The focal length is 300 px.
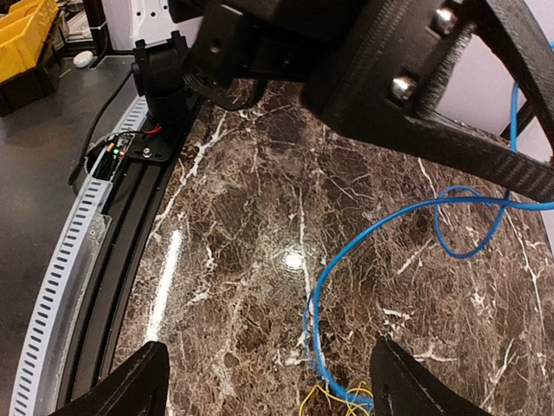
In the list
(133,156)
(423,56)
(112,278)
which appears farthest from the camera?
(133,156)

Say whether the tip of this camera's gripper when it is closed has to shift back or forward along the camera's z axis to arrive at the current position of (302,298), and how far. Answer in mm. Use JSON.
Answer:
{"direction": "forward", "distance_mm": 234}

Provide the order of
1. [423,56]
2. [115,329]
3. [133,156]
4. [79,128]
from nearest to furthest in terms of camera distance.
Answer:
[423,56], [115,329], [133,156], [79,128]

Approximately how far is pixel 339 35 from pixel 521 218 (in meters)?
0.59

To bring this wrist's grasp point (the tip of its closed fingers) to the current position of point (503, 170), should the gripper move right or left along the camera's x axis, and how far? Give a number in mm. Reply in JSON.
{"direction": "right", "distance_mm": 61}

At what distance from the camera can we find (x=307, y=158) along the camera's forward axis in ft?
1.43

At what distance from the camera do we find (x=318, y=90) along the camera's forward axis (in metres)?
0.07

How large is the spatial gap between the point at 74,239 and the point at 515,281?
659mm

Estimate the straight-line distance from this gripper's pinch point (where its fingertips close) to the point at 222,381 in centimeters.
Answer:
22.5

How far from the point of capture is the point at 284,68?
75mm

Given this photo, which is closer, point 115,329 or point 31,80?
point 115,329

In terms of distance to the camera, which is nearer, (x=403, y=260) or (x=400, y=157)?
(x=403, y=260)

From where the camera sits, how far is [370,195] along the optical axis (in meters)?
0.41

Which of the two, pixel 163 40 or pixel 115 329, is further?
pixel 163 40

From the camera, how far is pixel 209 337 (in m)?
0.29

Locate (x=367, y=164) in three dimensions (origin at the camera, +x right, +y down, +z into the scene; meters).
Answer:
(0.154, -0.069, 0.443)

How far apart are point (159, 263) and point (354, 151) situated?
1.088 feet

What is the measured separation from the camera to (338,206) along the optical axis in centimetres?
39.7

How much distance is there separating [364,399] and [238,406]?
5.43 inches

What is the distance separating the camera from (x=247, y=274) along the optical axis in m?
0.34

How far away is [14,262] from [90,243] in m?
0.13

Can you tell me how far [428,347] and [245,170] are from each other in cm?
34.0

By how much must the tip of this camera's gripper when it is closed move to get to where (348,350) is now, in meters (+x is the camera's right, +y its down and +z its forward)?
(0.089, 0.107, 0.206)

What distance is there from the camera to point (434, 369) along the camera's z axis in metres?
0.29

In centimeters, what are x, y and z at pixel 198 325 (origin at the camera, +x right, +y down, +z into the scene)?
(-7.6, 12.7, 30.0)

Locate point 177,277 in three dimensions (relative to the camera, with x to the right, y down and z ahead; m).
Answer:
(-0.106, 0.079, 0.326)

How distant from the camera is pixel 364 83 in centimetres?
6.5
